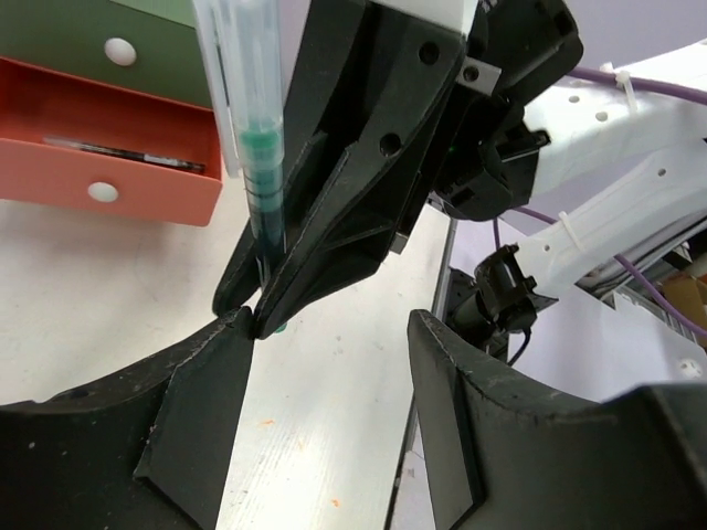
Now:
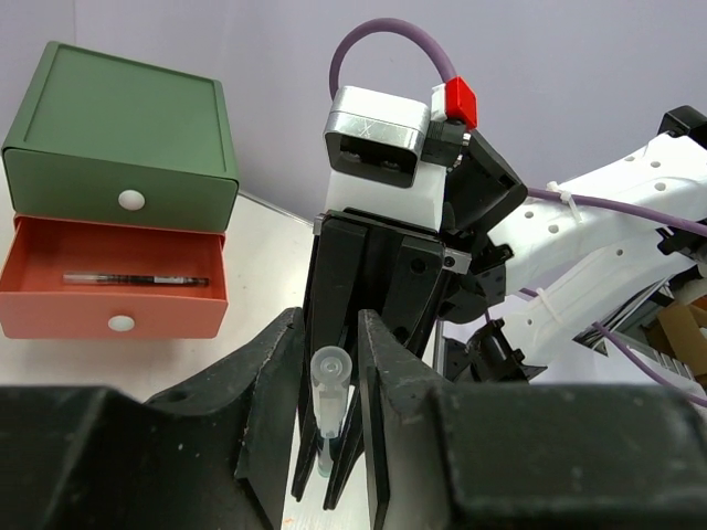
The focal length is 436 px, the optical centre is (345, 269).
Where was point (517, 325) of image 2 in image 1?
[533, 251]
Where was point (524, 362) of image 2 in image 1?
[535, 291]
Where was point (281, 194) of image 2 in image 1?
hidden
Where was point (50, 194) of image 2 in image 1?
[24, 30]
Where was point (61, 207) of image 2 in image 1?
[38, 49]
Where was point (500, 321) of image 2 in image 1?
[515, 247]
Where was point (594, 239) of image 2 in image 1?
[645, 141]
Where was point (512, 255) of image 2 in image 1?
[548, 142]
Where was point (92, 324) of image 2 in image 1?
[70, 188]
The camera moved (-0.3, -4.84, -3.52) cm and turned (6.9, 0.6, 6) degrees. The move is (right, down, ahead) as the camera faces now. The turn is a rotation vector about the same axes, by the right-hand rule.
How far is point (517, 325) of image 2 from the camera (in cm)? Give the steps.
Same point in image 1: (533, 251)
Lens distortion: small
Without the rotation = (533, 251) rotated by (-6.9, -0.6, -6) degrees = (527, 284)
Disparity in y = 284 - 325 = -41 px
Pixels from centre = 284 - 269 = 15 px
Depth = (focal length * move down - pixels from centre * move ahead) / disparity = (436 * (-4.84) - 15 * (-3.52)) / (-41) = (-2110.24 - (-52.8)) / (-41) = -2057.44 / (-41) = 50.2 cm
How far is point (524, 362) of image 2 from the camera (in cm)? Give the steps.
Same point in image 1: (535, 291)
Lens distortion: small
Without the rotation = (535, 291) rotated by (-6.9, -0.6, -6) degrees = (536, 324)
Disparity in y = 324 - 362 = -38 px
Pixels from centre = 324 - 269 = 55 px
Depth = (focal length * move down - pixels from centre * move ahead) / disparity = (436 * (-4.84) - 55 * (-3.52)) / (-38) = (-2110.24 - (-193.6)) / (-38) = -1916.64 / (-38) = 50.4 cm
